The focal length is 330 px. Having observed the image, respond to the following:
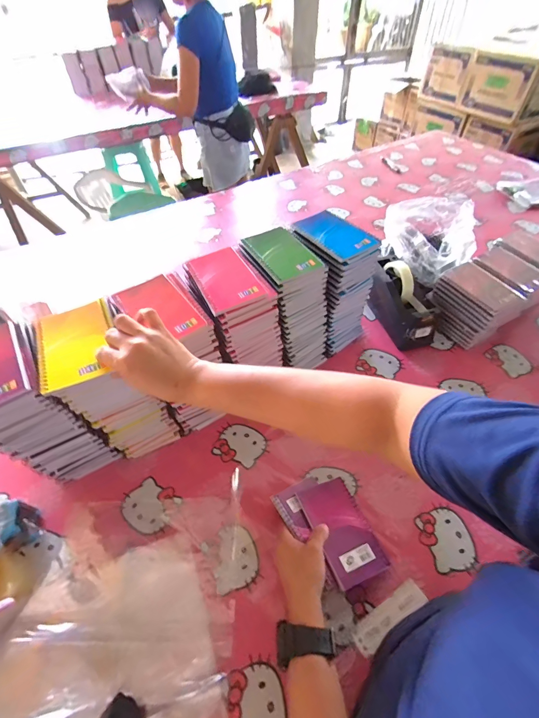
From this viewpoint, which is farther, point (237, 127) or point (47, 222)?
point (47, 222)

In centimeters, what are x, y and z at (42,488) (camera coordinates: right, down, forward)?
(-35.7, 20.4, 52.8)

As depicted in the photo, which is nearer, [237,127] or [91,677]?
[91,677]

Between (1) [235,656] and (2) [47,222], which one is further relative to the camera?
(2) [47,222]

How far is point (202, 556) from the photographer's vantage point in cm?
46.1

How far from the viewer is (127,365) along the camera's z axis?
352mm

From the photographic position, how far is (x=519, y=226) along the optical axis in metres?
0.978

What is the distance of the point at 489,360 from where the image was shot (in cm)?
67.1

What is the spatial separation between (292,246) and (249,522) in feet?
1.400

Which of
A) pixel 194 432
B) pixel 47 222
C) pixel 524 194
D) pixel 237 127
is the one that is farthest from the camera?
pixel 47 222

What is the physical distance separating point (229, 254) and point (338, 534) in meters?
0.444

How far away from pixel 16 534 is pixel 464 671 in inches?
20.27

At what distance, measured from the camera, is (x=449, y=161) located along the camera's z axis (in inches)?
50.49

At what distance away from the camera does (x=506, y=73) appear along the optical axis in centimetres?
185.1

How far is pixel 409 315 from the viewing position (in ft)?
2.122

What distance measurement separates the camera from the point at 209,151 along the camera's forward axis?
1.613 meters

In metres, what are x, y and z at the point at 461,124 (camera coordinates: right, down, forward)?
(1.216, -1.489, 2.121)

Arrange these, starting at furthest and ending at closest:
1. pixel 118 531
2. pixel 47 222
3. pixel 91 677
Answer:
pixel 47 222
pixel 118 531
pixel 91 677

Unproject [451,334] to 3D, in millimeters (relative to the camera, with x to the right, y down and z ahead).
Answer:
(382, -51, 703)

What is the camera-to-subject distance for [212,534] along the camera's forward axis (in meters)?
0.480

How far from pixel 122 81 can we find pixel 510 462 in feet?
6.499

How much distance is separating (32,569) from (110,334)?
345 mm

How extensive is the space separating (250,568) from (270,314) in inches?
13.99
